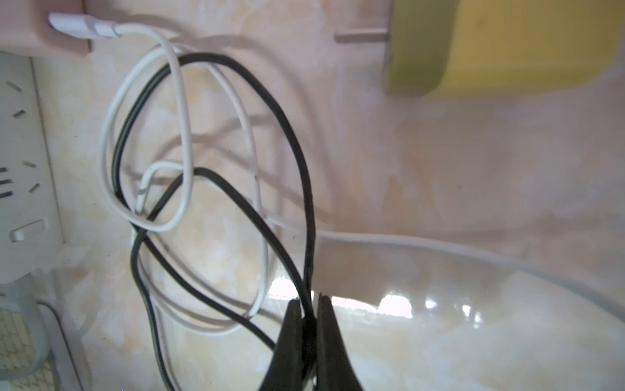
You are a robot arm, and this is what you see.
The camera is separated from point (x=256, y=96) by 4 in.
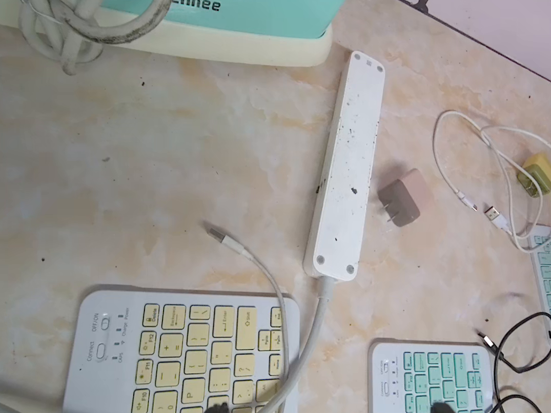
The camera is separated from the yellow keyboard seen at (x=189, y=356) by 10 in.
